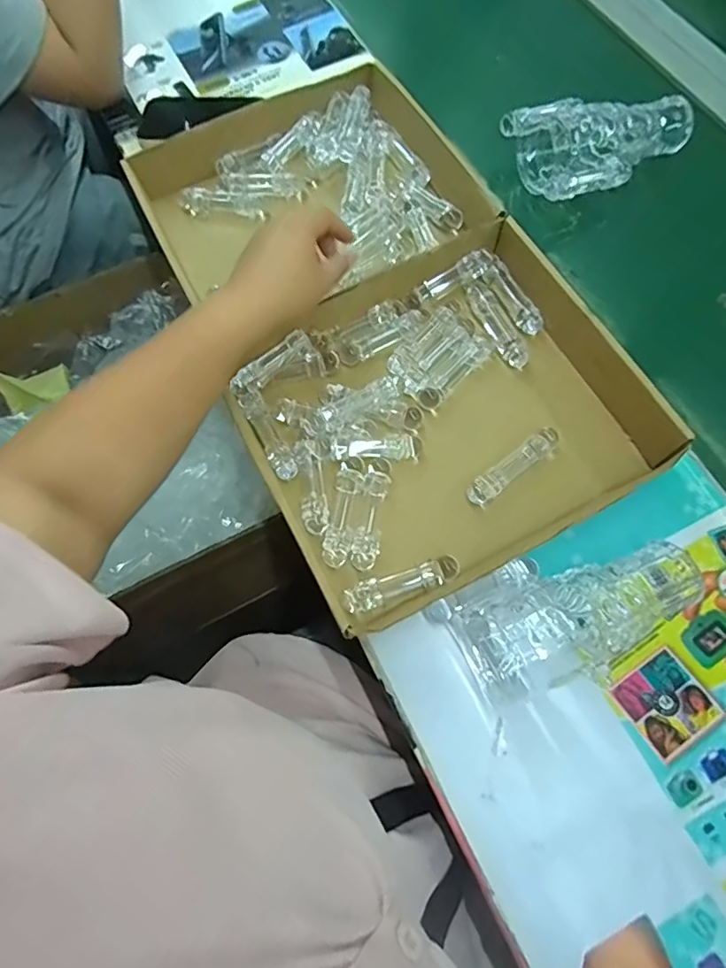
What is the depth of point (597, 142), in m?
0.543
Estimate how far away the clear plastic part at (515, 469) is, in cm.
46.0
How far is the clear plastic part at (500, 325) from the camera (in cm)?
50.7
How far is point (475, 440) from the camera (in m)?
0.450
